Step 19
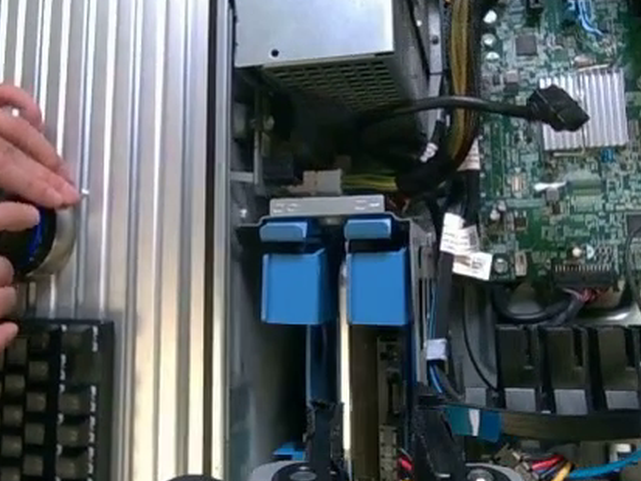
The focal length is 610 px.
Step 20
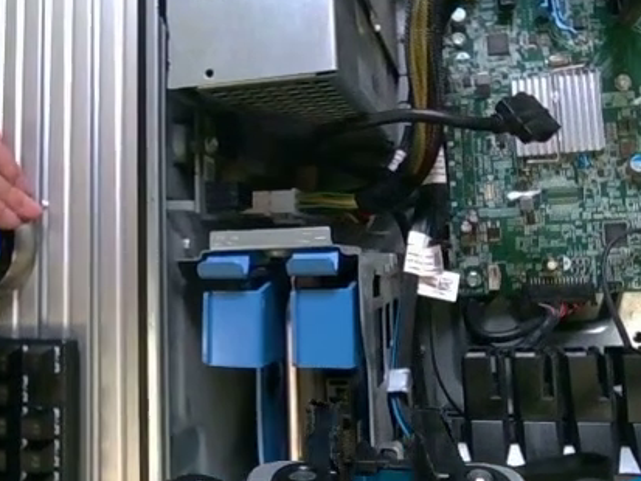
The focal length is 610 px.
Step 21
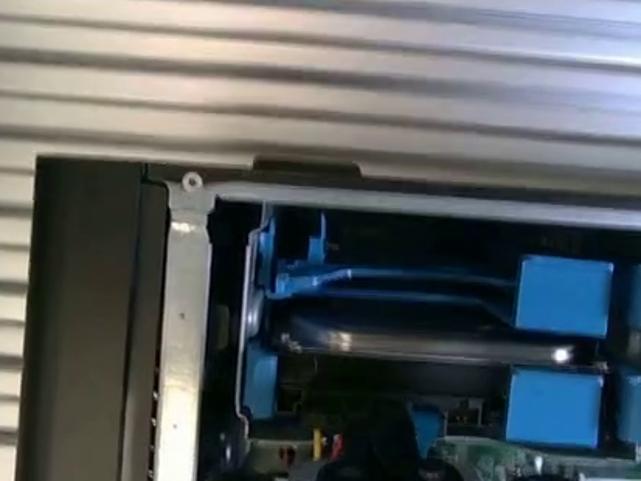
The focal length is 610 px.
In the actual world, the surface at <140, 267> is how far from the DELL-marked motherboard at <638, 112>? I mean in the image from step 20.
approximately 261mm
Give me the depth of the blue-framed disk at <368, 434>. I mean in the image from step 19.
approximately 228mm
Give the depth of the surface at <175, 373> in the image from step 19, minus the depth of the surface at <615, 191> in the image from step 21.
85mm
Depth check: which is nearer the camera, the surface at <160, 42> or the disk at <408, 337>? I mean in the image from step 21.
the disk at <408, 337>
